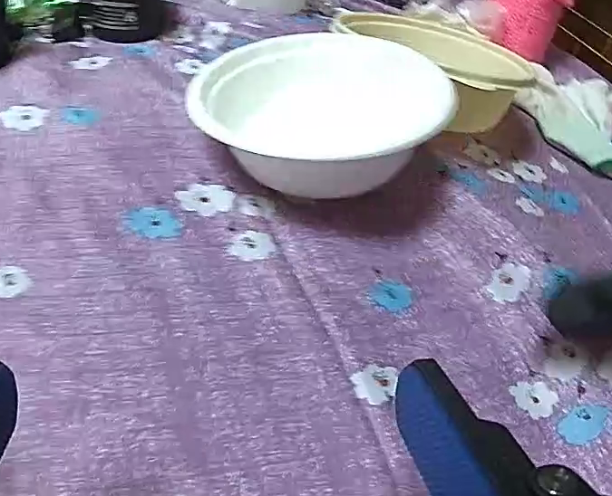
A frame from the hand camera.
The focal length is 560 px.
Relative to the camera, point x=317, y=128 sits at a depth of 0.292 m.
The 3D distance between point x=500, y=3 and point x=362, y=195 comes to 0.327 m.
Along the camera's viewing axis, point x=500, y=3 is 0.483 m out.
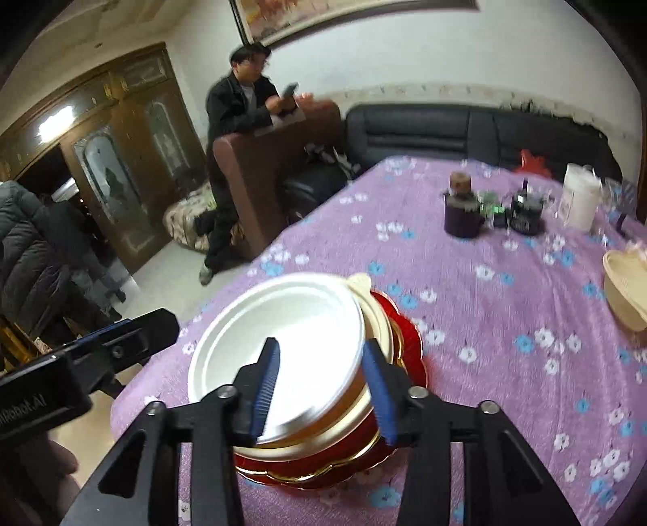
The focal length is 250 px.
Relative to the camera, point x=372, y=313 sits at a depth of 0.153 m.
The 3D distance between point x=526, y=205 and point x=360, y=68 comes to 1.667 m.
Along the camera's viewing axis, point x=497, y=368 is 0.184 m out.
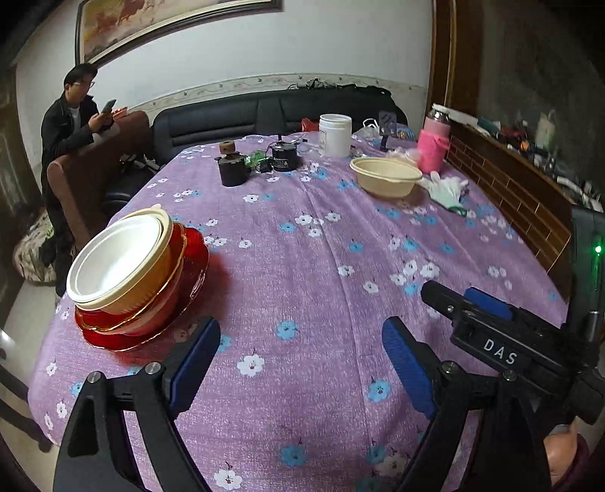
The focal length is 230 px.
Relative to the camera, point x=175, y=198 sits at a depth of 0.438 m.
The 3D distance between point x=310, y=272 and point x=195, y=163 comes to 0.510 m.
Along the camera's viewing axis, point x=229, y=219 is 0.377 m out.
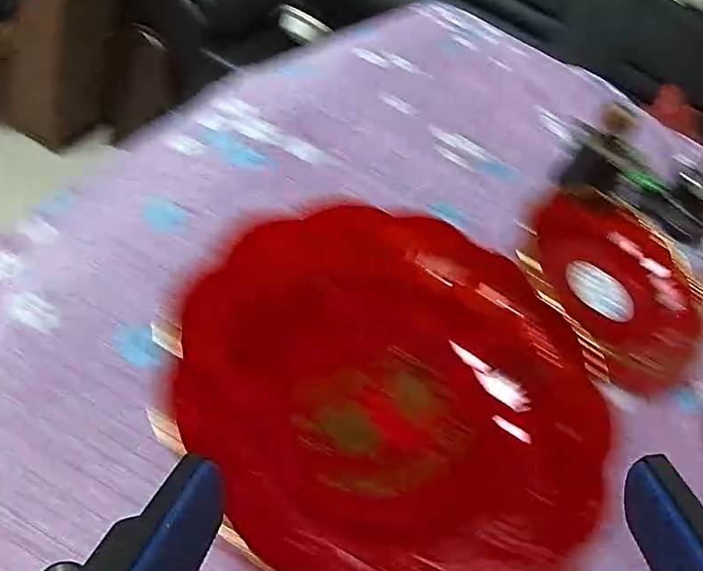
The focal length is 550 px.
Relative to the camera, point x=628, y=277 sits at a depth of 0.384 m.
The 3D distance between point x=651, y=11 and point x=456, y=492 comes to 1.533 m.
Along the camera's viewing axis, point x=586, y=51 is 1.303 m out.
